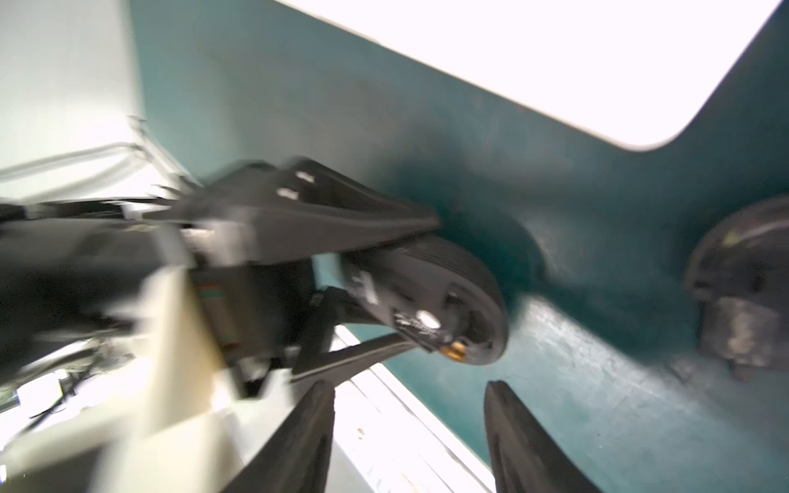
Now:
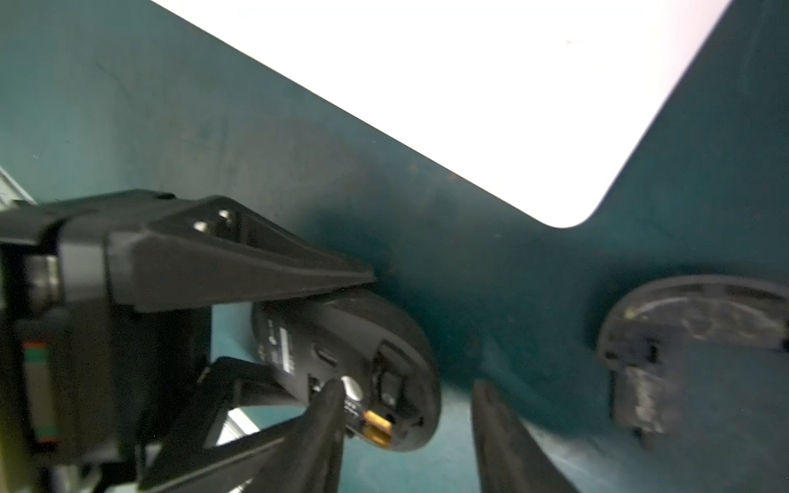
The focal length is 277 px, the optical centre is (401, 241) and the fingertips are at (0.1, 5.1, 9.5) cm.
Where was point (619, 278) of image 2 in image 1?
[723, 197]
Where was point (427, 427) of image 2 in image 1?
[496, 349]
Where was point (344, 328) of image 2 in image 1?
[415, 272]
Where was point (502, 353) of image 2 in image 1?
[575, 281]
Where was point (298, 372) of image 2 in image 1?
[381, 304]
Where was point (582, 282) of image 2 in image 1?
[671, 207]
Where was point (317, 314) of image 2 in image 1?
[391, 260]
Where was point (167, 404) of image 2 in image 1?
[293, 321]
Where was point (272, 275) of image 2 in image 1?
[350, 230]
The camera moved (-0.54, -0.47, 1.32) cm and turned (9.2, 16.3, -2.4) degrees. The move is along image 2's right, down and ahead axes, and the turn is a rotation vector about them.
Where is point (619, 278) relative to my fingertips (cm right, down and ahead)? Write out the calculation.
In image 1: (723, 197)
Lens distortion: small
Without the rotation = (723, 197) rotated by (-9.2, -16.3, 2.4) degrees = (580, 256)
Parallax in x = 580 - 619 = -39 px
Pixels from centre = 580 - 401 = 179 px
Depth = (focal length * move right - pixels from centre * move ahead) / parallax = (277 * (-0.54) - 179 * 1.32) / (-39) = (-149.58 - 236.28) / (-39) = -385.86 / (-39) = 9.9 cm
Right of the camera = (x - centre x) * depth / focal length = (619 - 401) * 9.9 / 277 = 7.8 cm
Down from the camera = (y - centre y) * depth / focal length = (278 - 241) * 9.9 / 277 = 1.3 cm
From the fingertips = (right, down, depth) - fingertips = (7.8, 1.3, 9.9) - (0.1, 5.1, 9.5) = (7.7, -3.8, 0.4) cm
Would the fingertips close on that exact spot? no
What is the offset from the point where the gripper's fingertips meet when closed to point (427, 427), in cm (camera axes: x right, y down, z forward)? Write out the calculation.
In image 1: (496, 349)
Lens distortion: small, but non-square pixels can throw off triangulation
Depth ≈ 10.4 cm
Right of the camera ≈ 1.0 cm
Down from the camera ≈ 6.5 cm
From the fingertips = (right, down, depth) - fingertips = (1.0, 6.5, 10.4) - (0.1, 5.1, 9.5) = (0.9, 1.4, 0.9) cm
Would the fingertips close on that exact spot? maybe
